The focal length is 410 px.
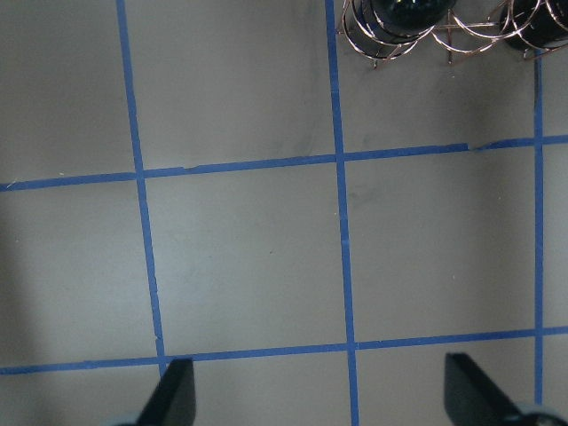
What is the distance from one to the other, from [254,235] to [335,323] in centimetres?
15.2

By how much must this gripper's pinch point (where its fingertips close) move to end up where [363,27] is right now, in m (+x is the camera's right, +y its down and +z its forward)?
(0.055, -0.222, 0.204)

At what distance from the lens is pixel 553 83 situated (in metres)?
0.479

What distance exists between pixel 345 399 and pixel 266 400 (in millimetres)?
103

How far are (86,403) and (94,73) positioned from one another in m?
0.423

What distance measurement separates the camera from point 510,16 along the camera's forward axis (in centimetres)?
41.8

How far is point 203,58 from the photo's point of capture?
0.481 metres

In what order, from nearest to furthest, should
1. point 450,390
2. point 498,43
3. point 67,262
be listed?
point 450,390
point 498,43
point 67,262

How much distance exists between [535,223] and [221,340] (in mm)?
417

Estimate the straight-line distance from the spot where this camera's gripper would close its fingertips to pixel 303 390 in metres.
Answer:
0.411

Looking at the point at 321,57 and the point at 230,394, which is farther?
the point at 230,394

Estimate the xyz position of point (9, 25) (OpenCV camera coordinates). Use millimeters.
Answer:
(-330, -218, 479)

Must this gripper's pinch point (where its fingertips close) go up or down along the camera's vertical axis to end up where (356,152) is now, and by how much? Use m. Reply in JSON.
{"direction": "up", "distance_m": 0.130}

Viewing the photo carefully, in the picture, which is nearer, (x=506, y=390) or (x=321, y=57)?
(x=321, y=57)

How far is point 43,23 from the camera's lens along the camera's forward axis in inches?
18.82

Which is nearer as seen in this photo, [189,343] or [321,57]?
[321,57]

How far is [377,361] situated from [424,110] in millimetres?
319

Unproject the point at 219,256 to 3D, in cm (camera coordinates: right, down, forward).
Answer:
(-8.7, 5.7, 51.1)

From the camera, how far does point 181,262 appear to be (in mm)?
513

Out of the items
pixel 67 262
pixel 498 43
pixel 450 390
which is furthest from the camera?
pixel 67 262

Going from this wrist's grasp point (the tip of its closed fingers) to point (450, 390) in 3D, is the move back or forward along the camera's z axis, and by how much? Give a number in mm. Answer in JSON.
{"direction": "back", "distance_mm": 19}

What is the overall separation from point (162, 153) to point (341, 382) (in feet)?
1.204

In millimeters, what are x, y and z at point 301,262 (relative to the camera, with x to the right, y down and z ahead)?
(15, 65, 511)

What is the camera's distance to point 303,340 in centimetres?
52.4

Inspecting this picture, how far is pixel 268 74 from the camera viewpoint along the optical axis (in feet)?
1.582

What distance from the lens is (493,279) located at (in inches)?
20.09

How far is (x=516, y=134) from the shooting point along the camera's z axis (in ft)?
1.598
